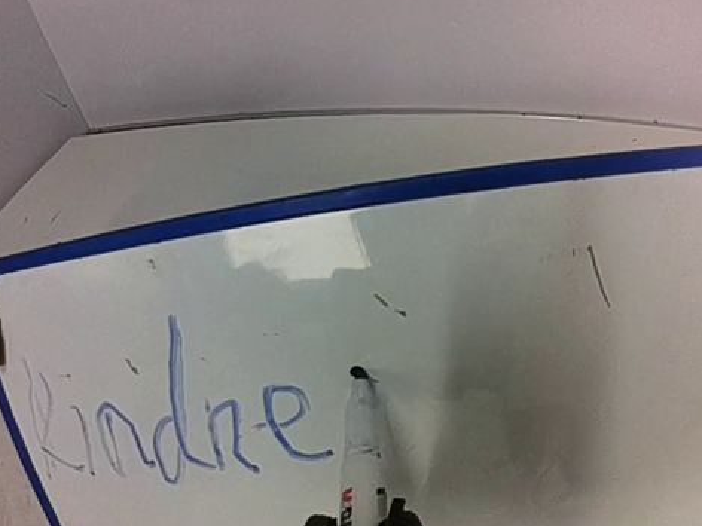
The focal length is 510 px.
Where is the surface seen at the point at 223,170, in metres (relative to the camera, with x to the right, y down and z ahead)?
(-0.139, -0.102, 0.544)

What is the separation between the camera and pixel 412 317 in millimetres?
138

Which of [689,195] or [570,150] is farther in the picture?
[570,150]

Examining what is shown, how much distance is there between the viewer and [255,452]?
152mm

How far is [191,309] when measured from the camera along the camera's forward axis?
0.14m

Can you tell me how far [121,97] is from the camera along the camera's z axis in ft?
2.36

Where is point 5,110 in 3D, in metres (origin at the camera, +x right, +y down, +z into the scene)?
(-0.520, -0.233, 0.629)

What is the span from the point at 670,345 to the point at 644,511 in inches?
2.47

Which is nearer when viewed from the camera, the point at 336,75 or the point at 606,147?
the point at 606,147

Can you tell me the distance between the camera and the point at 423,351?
0.457 feet

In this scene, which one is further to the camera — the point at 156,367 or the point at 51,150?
the point at 51,150

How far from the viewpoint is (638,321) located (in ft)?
0.43

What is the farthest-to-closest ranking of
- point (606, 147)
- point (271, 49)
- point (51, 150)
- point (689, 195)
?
point (51, 150), point (271, 49), point (606, 147), point (689, 195)

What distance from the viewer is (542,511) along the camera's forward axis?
0.15 m

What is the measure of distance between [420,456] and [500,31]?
47.7 centimetres

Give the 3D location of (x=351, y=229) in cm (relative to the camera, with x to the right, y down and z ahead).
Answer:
(0.0, -0.9, 13.4)

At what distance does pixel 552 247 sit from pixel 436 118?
1.423 ft

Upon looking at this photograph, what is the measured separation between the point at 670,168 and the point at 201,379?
0.15 metres

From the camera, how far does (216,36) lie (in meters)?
0.60

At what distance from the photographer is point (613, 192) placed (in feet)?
0.41

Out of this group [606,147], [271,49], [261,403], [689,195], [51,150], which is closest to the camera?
[689,195]

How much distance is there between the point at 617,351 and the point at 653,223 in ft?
0.13

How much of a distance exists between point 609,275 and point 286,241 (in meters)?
0.09
